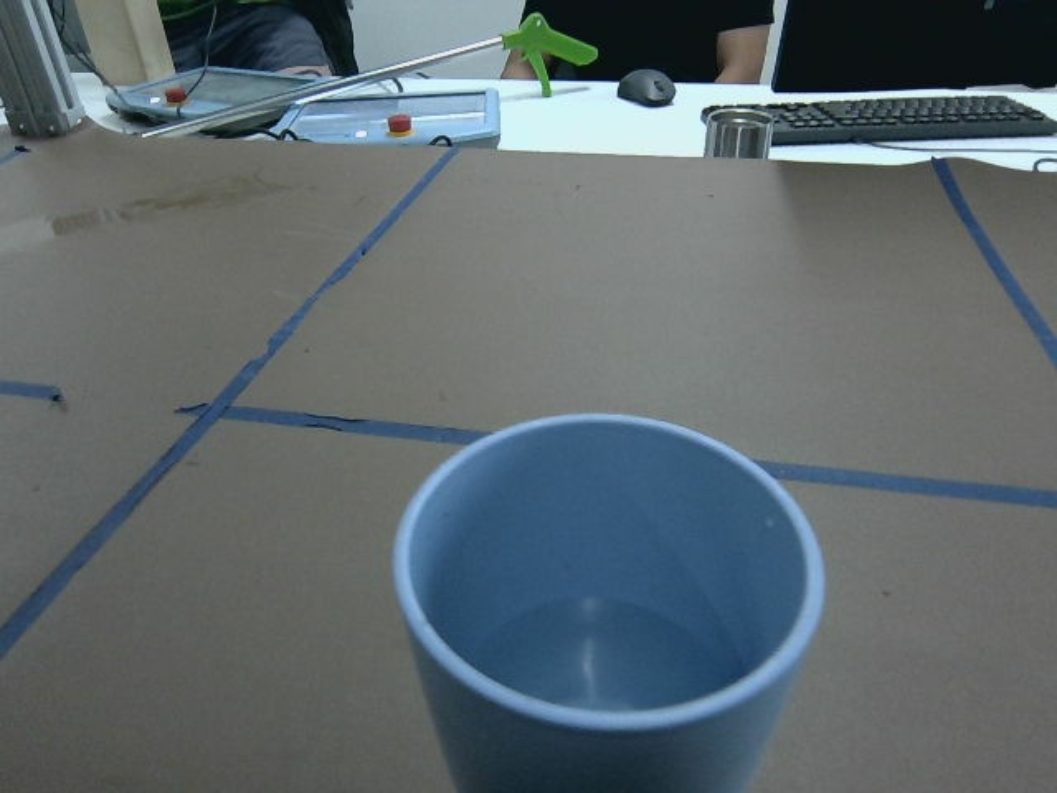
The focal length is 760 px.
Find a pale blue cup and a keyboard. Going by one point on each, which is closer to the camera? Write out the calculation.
Pale blue cup: at (611, 585), depth ≈ 19.7 cm
Keyboard: at (871, 119), depth ≈ 100.0 cm
Comparison: 19.7 < 100.0
Closer to the camera: pale blue cup
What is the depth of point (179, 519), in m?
0.299
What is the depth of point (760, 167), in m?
0.621
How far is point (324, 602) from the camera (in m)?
0.264
